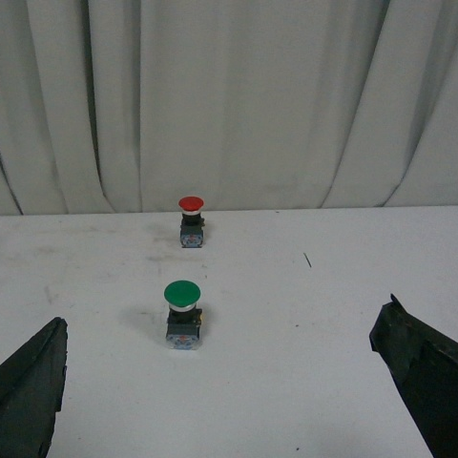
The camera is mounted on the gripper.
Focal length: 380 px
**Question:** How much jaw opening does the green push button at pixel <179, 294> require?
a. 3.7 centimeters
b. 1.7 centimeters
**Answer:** a.

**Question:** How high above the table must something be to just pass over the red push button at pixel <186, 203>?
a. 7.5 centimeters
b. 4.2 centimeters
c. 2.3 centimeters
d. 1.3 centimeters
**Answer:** a.

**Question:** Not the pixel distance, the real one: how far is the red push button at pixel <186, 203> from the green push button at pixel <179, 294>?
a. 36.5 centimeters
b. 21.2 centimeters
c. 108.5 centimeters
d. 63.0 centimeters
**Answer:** b.

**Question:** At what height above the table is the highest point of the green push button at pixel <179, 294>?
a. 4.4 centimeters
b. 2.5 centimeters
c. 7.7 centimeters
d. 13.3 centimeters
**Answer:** c.

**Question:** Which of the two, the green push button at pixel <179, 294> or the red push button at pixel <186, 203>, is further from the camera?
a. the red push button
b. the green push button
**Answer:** a.

